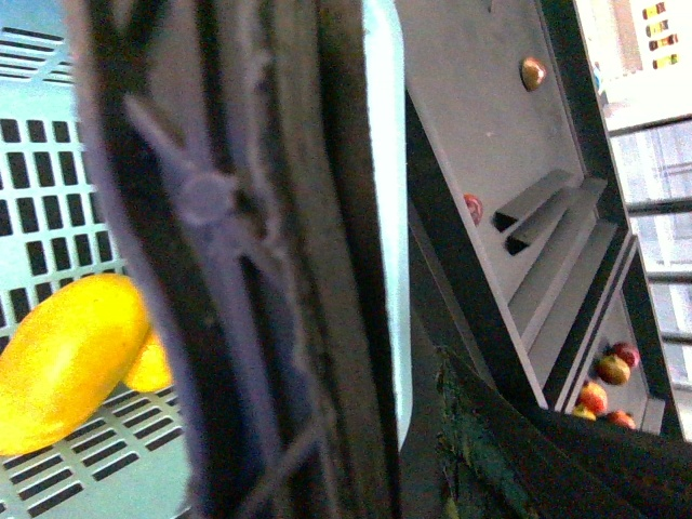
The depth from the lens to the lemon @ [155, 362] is 27 cm.
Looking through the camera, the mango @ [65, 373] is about 23 cm away.
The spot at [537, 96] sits 102 cm from the camera.
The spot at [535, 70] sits 97 cm from the camera.
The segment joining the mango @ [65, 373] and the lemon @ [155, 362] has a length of 5 cm.
